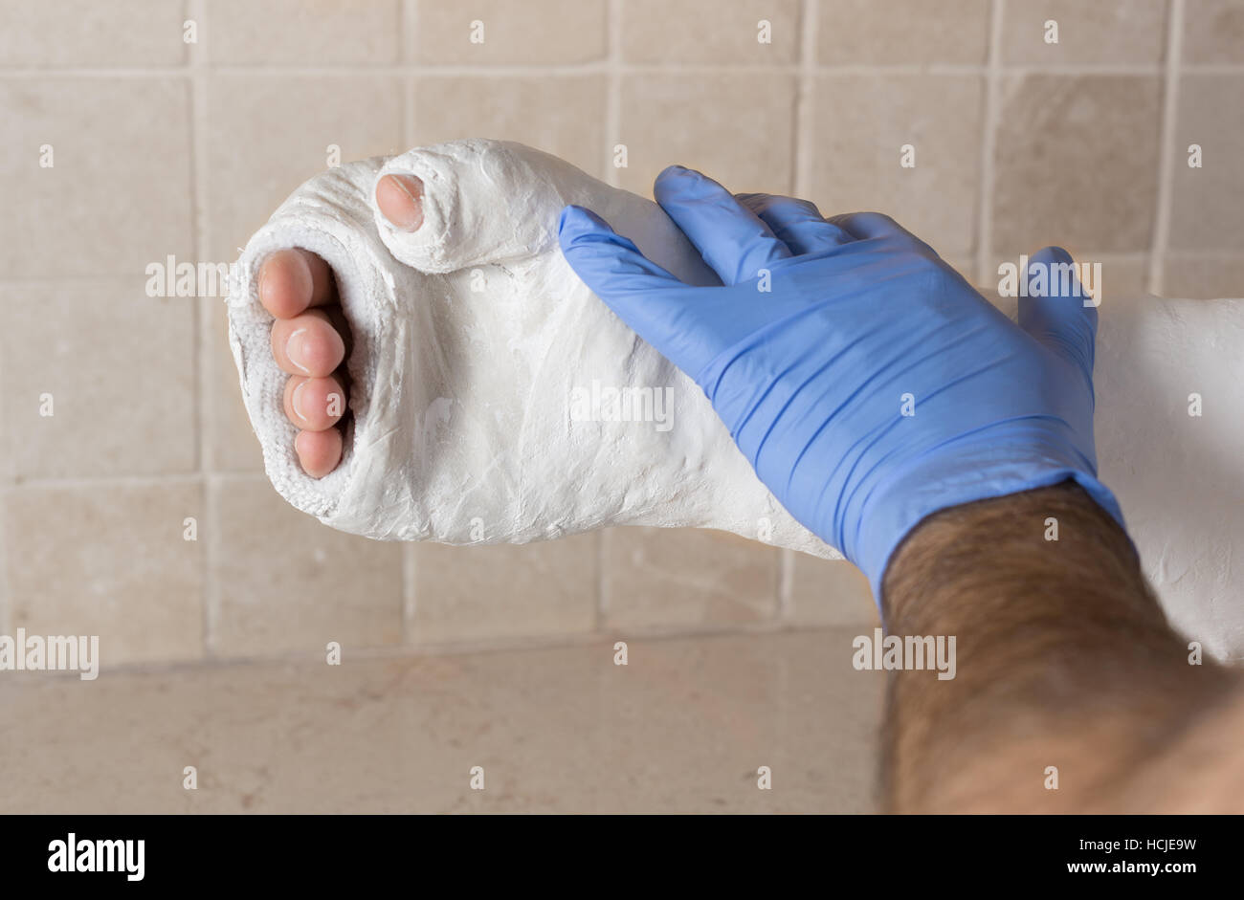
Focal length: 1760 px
Depth estimate for the blue latex glove located at [858, 361], please.
a) 103cm b) 54cm c) 197cm
b)

Quick check: width of the blue latex glove located at [858, 361]?
a) 9cm b) 15cm c) 25cm d) 6cm
a)

